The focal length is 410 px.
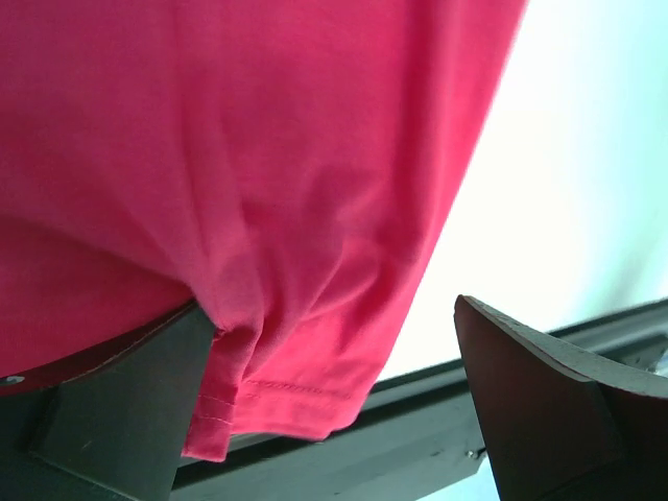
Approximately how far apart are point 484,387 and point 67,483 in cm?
10.3

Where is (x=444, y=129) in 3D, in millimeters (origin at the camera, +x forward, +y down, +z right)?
(137, -46, 38)

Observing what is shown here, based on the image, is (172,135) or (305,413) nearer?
(172,135)

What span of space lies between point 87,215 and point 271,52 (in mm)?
67

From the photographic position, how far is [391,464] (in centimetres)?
29.1

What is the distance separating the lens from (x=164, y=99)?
0.11m

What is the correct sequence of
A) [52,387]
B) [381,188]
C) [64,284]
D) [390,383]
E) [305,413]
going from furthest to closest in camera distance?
1. [390,383]
2. [305,413]
3. [381,188]
4. [64,284]
5. [52,387]

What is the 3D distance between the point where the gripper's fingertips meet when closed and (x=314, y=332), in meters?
0.02

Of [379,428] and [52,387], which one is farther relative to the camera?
[379,428]

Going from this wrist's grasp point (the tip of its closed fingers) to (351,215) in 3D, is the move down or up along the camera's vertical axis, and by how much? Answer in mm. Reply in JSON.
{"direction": "up", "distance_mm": 34}

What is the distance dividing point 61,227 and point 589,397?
0.426 ft

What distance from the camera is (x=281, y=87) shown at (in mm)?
115

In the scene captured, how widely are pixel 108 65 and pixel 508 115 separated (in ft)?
0.45

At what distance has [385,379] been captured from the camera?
0.752 feet

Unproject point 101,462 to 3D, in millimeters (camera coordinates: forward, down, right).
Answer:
(80, 39, -45)

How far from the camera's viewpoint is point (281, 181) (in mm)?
128

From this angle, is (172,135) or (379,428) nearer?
(172,135)

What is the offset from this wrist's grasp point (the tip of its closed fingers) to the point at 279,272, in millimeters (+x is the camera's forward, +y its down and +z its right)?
(-8, -14, -16)

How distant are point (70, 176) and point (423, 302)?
0.501 ft

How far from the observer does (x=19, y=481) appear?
2.52 inches

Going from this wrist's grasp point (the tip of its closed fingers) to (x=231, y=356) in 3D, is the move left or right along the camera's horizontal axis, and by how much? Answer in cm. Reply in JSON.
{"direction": "left", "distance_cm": 3.5}

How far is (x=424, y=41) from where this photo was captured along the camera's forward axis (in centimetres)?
12.0

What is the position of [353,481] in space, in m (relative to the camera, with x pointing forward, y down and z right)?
(0.281, 0.149, 0.015)

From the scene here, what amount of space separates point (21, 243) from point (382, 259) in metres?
0.12

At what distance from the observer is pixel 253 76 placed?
0.365ft

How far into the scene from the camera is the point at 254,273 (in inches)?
5.52

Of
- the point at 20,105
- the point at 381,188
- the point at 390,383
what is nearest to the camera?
the point at 20,105
